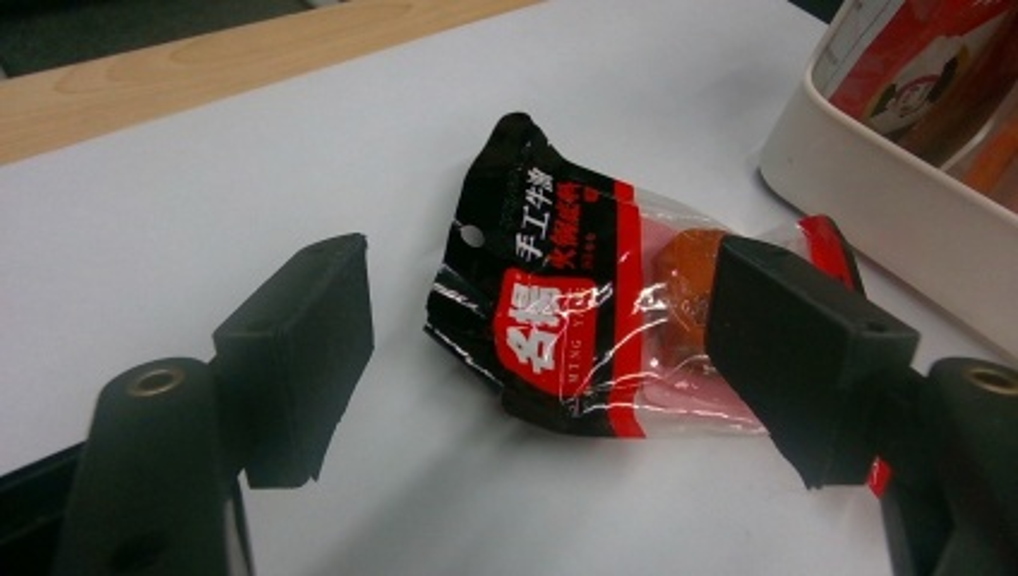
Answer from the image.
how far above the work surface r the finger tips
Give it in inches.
approximately 2.5 inches
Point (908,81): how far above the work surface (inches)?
approximately 2.7 inches
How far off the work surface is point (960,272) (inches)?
approximately 1.0 inches
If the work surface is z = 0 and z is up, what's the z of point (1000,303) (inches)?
approximately 0.9 inches
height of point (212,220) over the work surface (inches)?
approximately 0.0 inches
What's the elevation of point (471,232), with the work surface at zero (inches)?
approximately 0.7 inches
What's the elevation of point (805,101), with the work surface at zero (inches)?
approximately 1.9 inches
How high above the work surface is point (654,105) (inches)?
approximately 0.0 inches
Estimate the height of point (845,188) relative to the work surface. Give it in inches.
approximately 1.1 inches
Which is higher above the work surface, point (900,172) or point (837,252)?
point (900,172)
